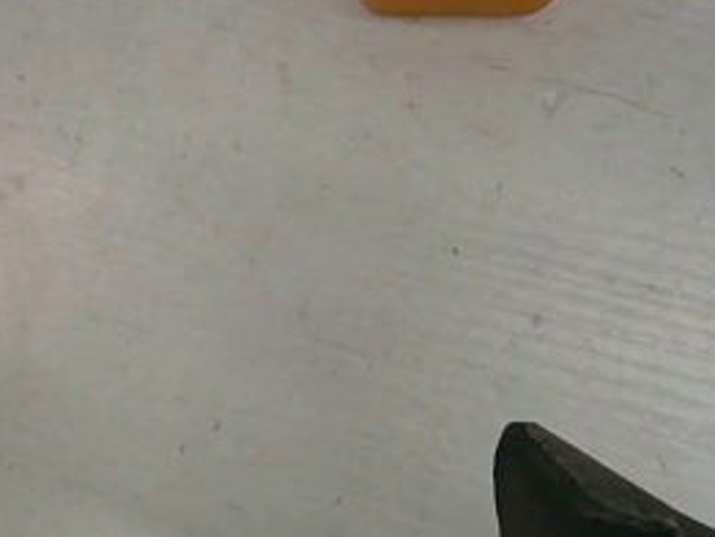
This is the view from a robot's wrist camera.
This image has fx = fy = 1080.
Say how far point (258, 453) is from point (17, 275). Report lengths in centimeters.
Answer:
8.3 cm.
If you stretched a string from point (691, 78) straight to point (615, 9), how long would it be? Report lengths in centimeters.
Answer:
2.3 cm.
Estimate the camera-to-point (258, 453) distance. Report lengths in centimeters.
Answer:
25.0 cm.
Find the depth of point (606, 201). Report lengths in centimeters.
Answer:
24.1 cm.
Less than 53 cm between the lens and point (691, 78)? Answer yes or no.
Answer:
Yes.
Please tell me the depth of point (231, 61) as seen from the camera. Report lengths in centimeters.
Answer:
27.1 cm.
